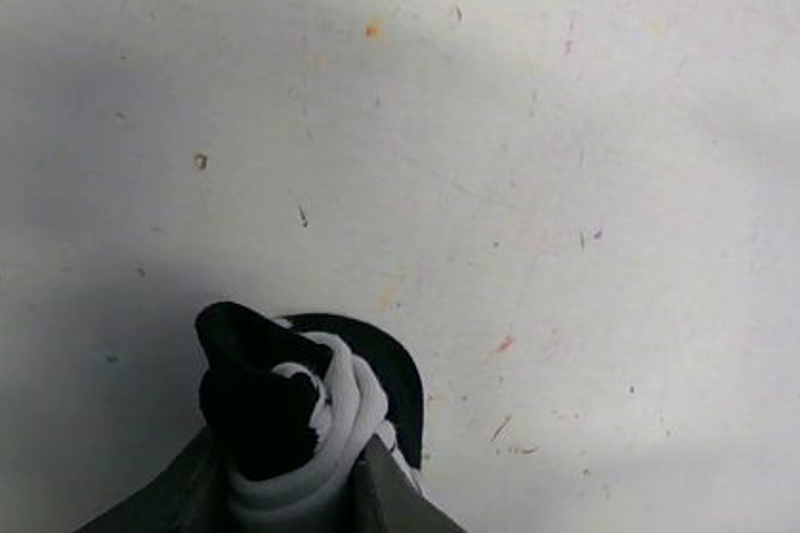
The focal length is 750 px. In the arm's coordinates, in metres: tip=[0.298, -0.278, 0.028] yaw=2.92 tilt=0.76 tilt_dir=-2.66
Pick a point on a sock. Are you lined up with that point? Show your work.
Sock: at (300, 388)
Spot straight below the gripper: (249, 408)
Offset right in the picture ≈ -0.009 m, after correcting for the viewing angle (in raw pixels, the point is right of the landing spot)
Offset up in the picture ≈ 0.021 m
Picture right, in the arm's axes = (cos(yaw), sin(yaw)) = (cos(2.92), sin(2.92)) = (-0.976, 0.220)
Picture up, in the arm's axes = (-sin(yaw), cos(yaw)) = (-0.220, -0.976)
Move = offset right · picture right + offset up · picture up = -0.009 · (-0.976, 0.220) + 0.021 · (-0.220, -0.976) = (0.004, -0.022) m
Target = tip + move = (0.298, -0.278) + (0.004, -0.022) = (0.302, -0.300) m
Distance to move = √(0.004² + (-0.022)²) = 0.022 m
Lined up (within 0.02 m)? 0.022 ≥ 0.02, so no
